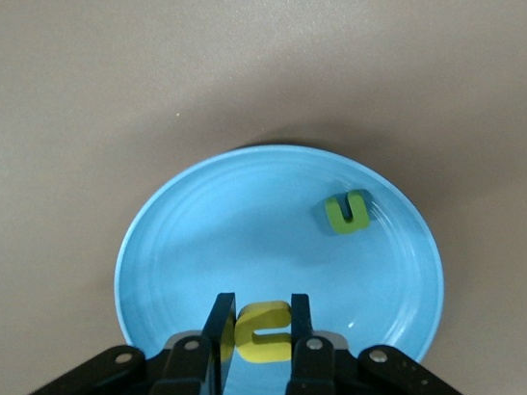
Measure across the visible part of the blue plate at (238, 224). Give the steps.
Actual size ≈ 18.3 cm
Opposite edges: (121, 250), (438, 253)
Size in the image = √((438 − 121)² + (253 − 250)²) = 317 px
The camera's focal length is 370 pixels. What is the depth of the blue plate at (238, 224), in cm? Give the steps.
Distance from the camera = focal length × actual size ÷ size in the image = 370 × 18.3 ÷ 317 = 21.4 cm
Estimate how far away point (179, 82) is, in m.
0.21
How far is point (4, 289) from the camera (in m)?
0.25
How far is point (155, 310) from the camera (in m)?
0.24
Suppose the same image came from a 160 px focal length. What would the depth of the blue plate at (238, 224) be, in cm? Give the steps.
Distance from the camera = focal length × actual size ÷ size in the image = 160 × 18.3 ÷ 317 = 9.2 cm
